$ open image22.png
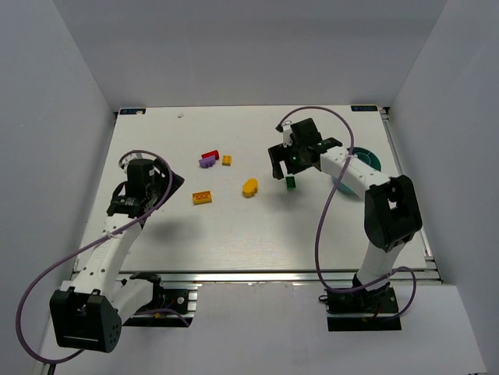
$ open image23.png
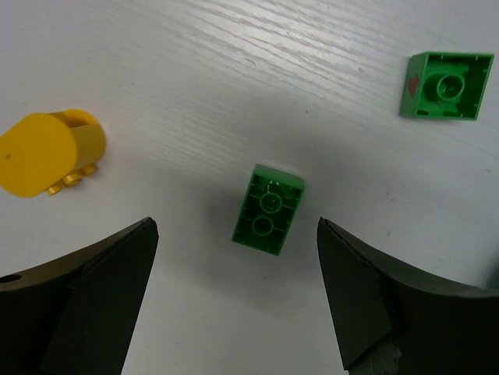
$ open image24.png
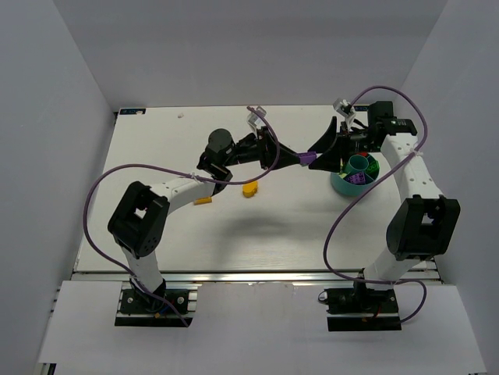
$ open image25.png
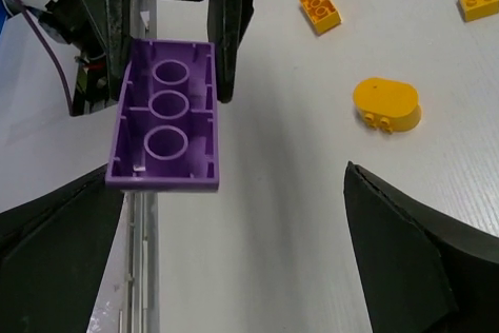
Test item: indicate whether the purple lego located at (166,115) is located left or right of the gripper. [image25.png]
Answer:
To line up with the purple lego located at (166,115), the gripper must shift left.
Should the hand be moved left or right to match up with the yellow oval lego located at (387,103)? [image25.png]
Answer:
The yellow oval lego located at (387,103) lies to the gripper's right.
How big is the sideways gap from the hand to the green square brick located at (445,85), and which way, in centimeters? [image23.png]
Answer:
Measured sideways from the fingers, the position of the green square brick located at (445,85) is 11.0 cm right.
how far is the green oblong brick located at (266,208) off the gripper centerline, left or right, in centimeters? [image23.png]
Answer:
In the left-right direction, the green oblong brick located at (266,208) is displaced from the claw by 1.6 cm right.
